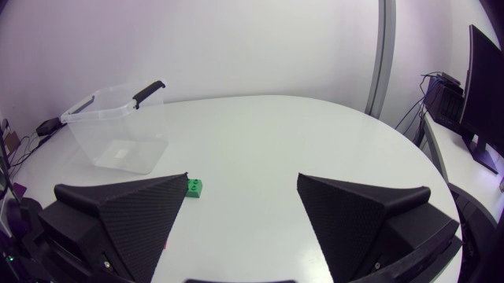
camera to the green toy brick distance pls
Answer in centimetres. It's 30.9 cm away.
